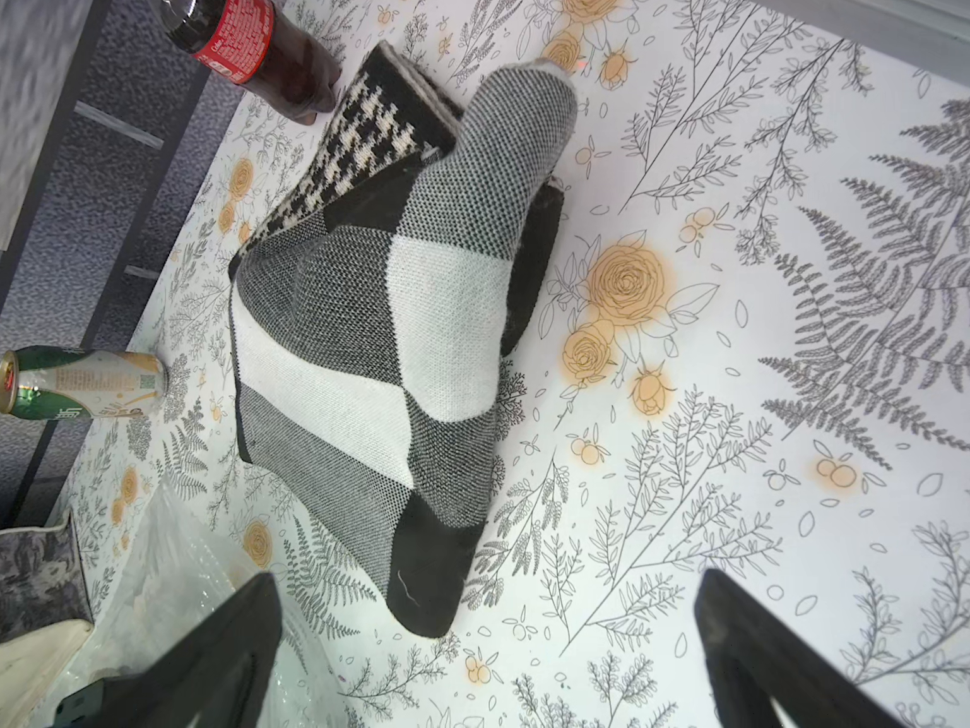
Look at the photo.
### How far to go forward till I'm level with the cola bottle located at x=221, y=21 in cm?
about 29.1 cm

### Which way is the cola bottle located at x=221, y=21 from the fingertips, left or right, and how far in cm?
18.2 cm left

